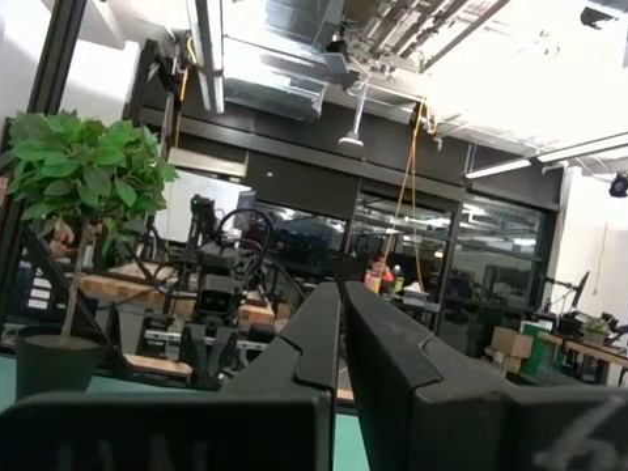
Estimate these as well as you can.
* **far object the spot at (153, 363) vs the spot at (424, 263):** The spot at (424, 263)
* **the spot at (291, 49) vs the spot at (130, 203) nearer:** The spot at (130, 203)
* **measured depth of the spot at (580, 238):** 5.0 m
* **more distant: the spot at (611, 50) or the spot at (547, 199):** The spot at (547, 199)
